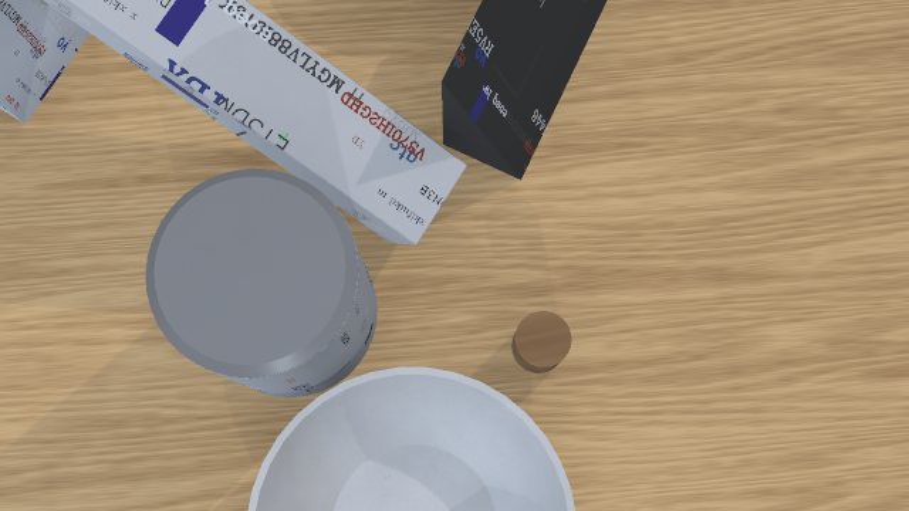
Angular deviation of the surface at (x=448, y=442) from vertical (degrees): 54
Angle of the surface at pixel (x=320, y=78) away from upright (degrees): 65
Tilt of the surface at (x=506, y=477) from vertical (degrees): 47
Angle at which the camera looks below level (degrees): 79
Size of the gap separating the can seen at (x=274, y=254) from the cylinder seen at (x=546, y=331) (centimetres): 5.9
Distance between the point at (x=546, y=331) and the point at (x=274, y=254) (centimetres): 13.0
